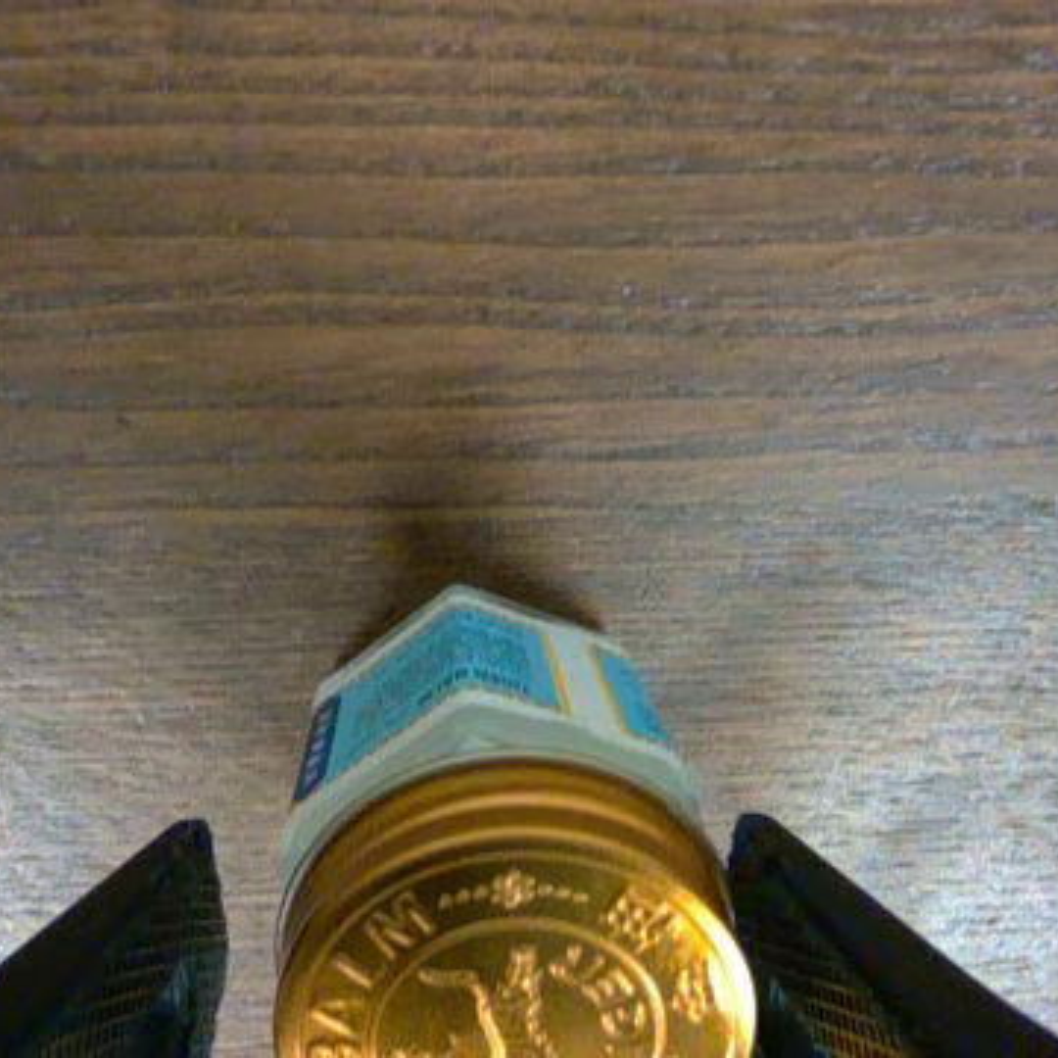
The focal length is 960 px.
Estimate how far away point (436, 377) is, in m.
0.117
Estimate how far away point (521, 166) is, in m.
0.111
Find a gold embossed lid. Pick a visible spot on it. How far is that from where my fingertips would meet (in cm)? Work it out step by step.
Where the fingertips would meet: at (472, 869), depth ≈ 9.5 cm
Gold embossed lid: at (509, 915), depth ≈ 7.4 cm
Forward = object depth - fingertip depth = 7.4 - 9.5 = -2.1 cm
Right of the fingertips ≈ 0.3 cm
Down from the fingertips ≈ -0.4 cm
Total distance = sqrt(forward^2 + right^2 + down^2) = sqrt((-2.1)^2 + 0.3^2 + (-0.4)^2) = 2.2 cm
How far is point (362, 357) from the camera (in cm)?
11.6
